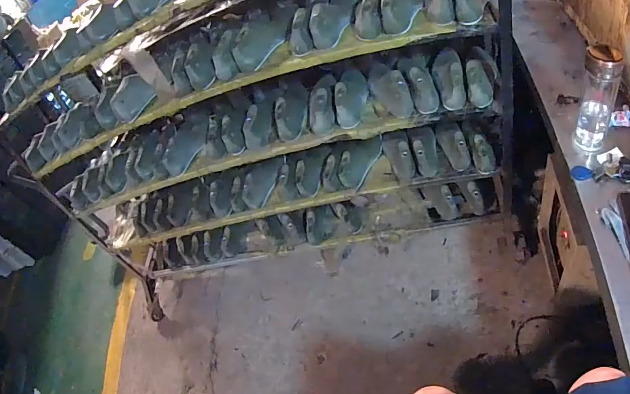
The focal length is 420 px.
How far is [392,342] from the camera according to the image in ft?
4.041

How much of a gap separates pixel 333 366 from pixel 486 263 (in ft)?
1.995

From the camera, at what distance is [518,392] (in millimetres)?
967

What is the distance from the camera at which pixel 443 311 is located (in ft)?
4.032

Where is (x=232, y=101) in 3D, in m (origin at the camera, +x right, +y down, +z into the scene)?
(-0.271, -0.301, 1.288)

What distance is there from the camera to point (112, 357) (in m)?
1.648

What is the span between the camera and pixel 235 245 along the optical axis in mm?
1633

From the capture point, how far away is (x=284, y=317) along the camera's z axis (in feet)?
4.735

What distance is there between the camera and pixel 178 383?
4.697ft

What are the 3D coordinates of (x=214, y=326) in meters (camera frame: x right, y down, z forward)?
(-0.402, 0.466, 1.510)

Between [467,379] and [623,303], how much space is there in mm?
715

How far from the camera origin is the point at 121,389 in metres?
1.537

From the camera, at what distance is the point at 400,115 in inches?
38.22

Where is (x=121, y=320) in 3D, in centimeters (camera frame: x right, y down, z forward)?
(-93.9, 50.8, 174.4)
